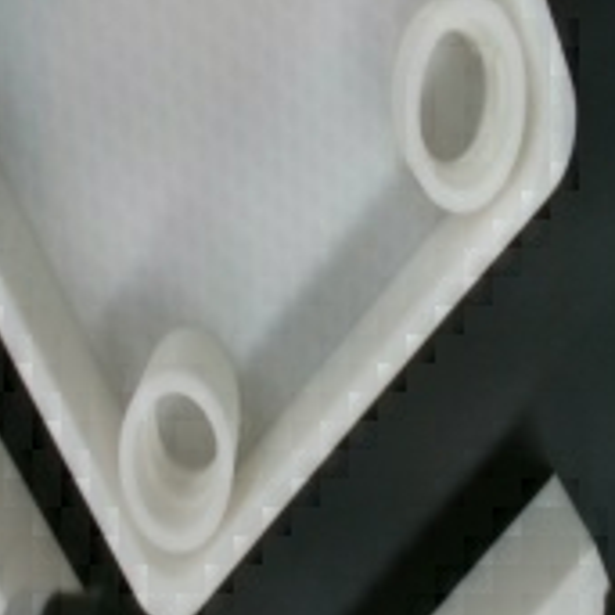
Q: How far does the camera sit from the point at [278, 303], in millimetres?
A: 190 millimetres.
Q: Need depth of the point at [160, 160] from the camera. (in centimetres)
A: 18 centimetres.
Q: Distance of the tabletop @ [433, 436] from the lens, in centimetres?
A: 20 centimetres.
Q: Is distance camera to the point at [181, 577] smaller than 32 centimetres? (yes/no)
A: Yes.
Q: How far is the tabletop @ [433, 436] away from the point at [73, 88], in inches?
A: 5 inches.
